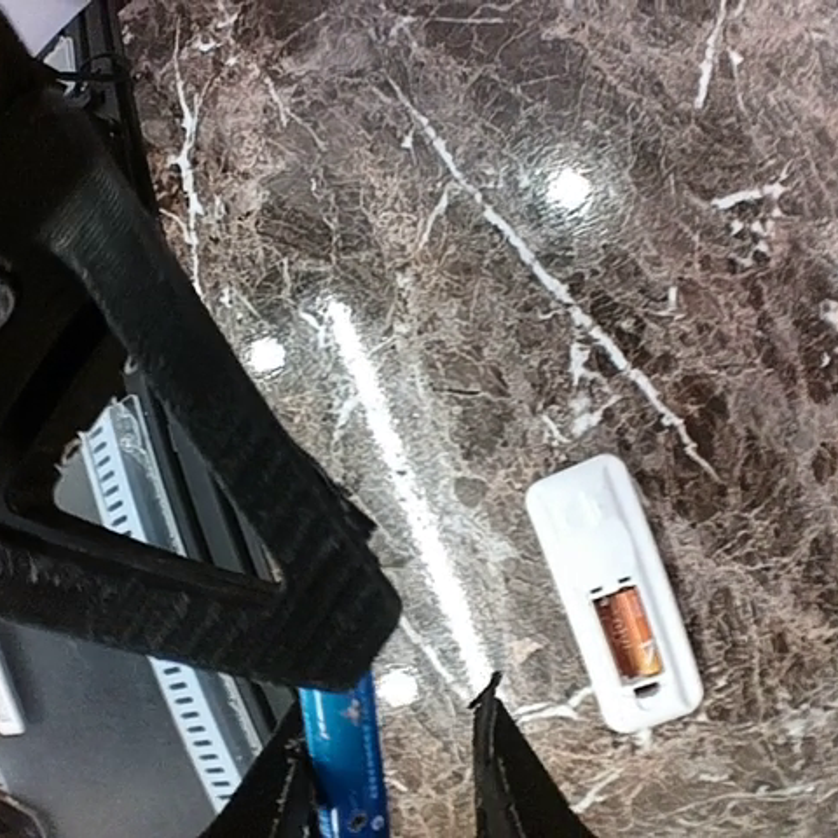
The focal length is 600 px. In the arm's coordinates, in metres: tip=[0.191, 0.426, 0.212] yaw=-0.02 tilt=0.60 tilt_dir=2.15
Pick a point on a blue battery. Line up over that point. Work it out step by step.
Blue battery: pixel (343, 725)
Where the gripper would land: (395, 723)
Gap right in the picture ~ 0.002 m
Gap up in the picture ~ 0.011 m
Picture right, in the arm's axes = (cos(yaw), sin(yaw)) = (cos(-0.02), sin(-0.02)) = (1.000, -0.020)
Picture up, in the arm's axes = (-sin(yaw), cos(yaw)) = (0.020, 1.000)
Move = gap right * picture right + gap up * picture up = 0.002 * (1.000, -0.020) + 0.011 * (0.020, 1.000) = (0.002, 0.011) m
Goal = tip + move = (0.191, 0.426) + (0.002, 0.011) = (0.193, 0.437) m
Distance to move = sqrt(0.002**2 + 0.011**2) = 0.011 m
Lined up already (within 0.02 m)? 0.011 < 0.02, so yes
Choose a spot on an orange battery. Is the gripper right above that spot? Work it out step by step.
Orange battery: pixel (622, 611)
Where the gripper would land: (395, 723)
Gap right in the picture ~ 0.039 m
Gap up in the picture ~ -0.028 m (as if seen from straight overhead; perspective puts the point's pixel above the landing spot)
Picture right, in the arm's axes = (cos(yaw), sin(yaw)) = (cos(-0.02), sin(-0.02)) = (1.000, -0.020)
Picture up, in the arm's axes = (-sin(yaw), cos(yaw)) = (0.020, 1.000)
Move = gap right * picture right + gap up * picture up = 0.039 * (1.000, -0.020) + (-0.028) * (0.020, 1.000) = (0.038, -0.029) m
Goal = tip + move = (0.191, 0.426) + (0.038, -0.029) = (0.229, 0.397) m
Distance to move = sqrt(0.038**2 + (-0.029)**2) = 0.048 m
Lined up (within 0.02 m)? 0.048 >= 0.02, so no
